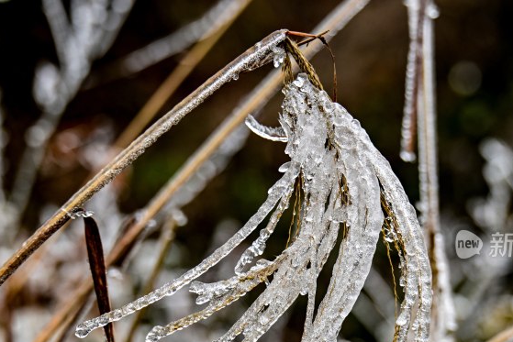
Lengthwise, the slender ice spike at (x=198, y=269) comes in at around 10.5 cm.
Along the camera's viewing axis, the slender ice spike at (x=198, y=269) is 38.1 cm out.
